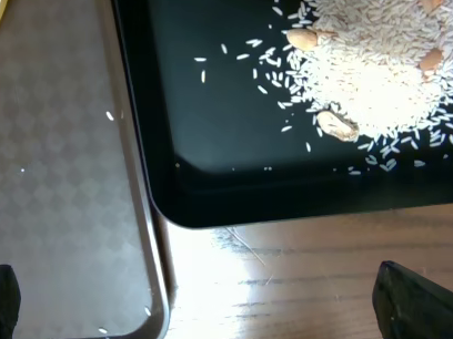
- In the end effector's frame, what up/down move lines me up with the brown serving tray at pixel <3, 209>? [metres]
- Down by 0.072 metres.
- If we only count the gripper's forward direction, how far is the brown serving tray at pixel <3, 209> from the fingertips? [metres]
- 0.157 metres.
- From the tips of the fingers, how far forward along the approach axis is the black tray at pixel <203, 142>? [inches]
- 6.0 inches.
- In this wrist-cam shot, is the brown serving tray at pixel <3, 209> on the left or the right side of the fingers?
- Left.
